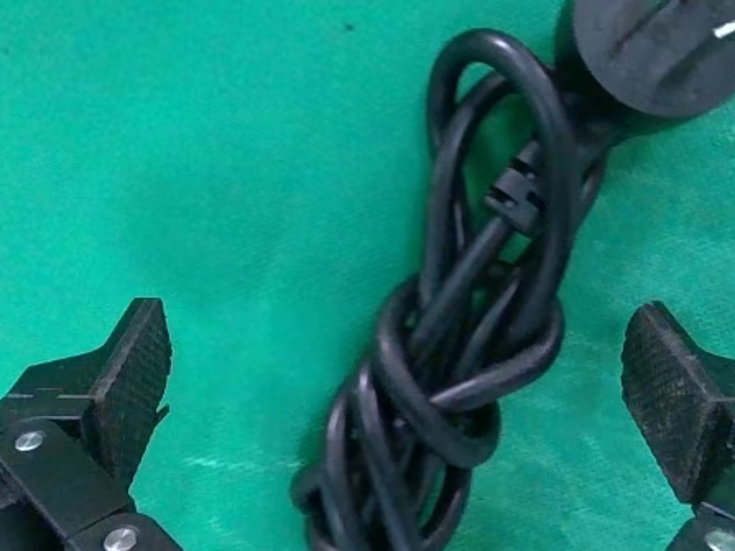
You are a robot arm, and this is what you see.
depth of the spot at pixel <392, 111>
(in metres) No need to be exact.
Roughly 0.17 m.
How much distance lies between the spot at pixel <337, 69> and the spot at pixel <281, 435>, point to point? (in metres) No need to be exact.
Roughly 0.09 m.
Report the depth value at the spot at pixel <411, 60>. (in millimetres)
Roughly 165 mm.
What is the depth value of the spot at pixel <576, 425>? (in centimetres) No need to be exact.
Roughly 17 cm.
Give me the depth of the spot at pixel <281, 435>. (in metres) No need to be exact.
Roughly 0.18 m.
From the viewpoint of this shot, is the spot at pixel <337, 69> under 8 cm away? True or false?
False.
